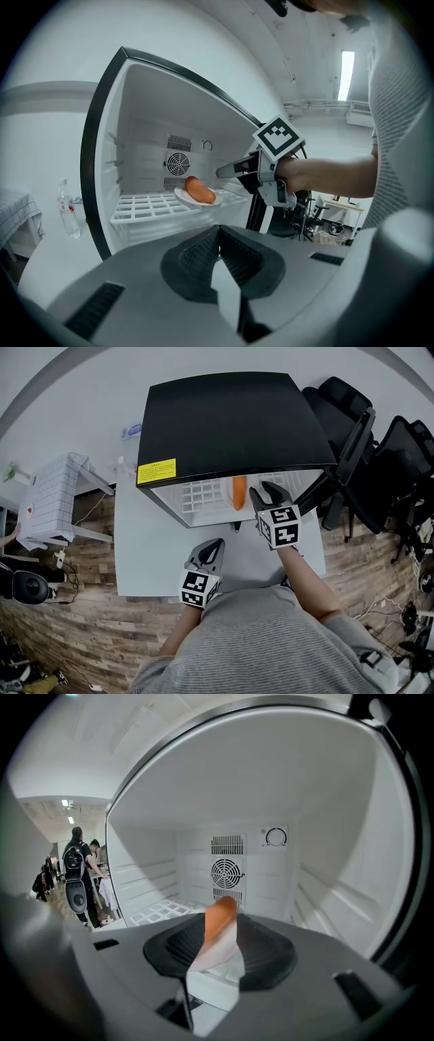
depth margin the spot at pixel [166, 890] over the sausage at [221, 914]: 13 centimeters.
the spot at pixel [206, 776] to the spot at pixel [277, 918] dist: 32 centimeters.
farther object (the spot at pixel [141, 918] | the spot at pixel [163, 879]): The spot at pixel [163, 879].
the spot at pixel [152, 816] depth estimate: 17 centimeters.
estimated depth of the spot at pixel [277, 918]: 23 centimeters.
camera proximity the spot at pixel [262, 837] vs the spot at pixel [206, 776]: The spot at pixel [206, 776].
